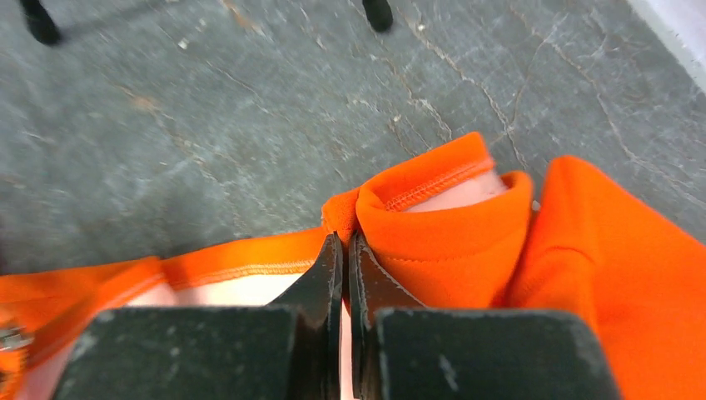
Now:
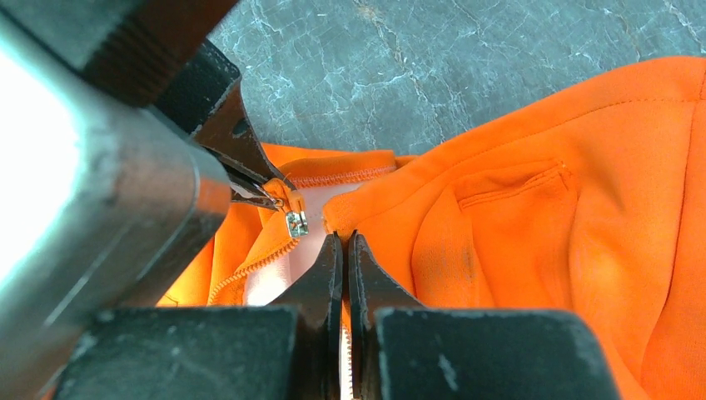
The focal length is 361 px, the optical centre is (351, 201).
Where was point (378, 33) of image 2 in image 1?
[156, 122]
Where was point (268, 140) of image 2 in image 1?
[47, 266]
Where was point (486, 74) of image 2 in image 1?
[271, 140]
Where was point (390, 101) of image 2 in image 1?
[178, 190]
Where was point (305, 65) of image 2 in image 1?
[82, 171]
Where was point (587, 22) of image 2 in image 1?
[357, 69]
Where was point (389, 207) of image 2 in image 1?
hidden
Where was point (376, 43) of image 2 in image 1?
[155, 133]
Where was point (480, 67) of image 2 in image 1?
[264, 135]
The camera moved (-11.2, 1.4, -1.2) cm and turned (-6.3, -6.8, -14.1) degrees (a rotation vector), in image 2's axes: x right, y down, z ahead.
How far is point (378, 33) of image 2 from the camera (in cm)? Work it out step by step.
Same point in image 1: (156, 122)
Lens distortion: small
With the camera's turn undone = (156, 122) rotated by (6.3, 6.8, 14.1) degrees = (231, 45)
Parallax in x = 231 − 378 = -147 px
Pixels from centre = 231 − 351 = -120 px
Depth = (focal length × move right − pixels from centre × move ahead) / parallax = (361 × (-11.2) − (-120) × (-1.2)) / (-147) = (-4043.2 − 144) / (-147) = -4187.2 / (-147) = 28.5 cm
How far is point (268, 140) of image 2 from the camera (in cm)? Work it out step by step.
Same point in image 1: (47, 266)
Lens distortion: small
With the camera's turn undone = (47, 266) rotated by (6.3, 6.8, 14.1) degrees = (113, 158)
Parallax in x = 113 − 268 = -155 px
Pixels from centre = 113 − 351 = -238 px
Depth = (focal length × move right − pixels from centre × move ahead) / parallax = (361 × (-11.2) − (-238) × (-1.2)) / (-155) = (-4043.2 − 285.6) / (-155) = -4328.8 / (-155) = 27.9 cm
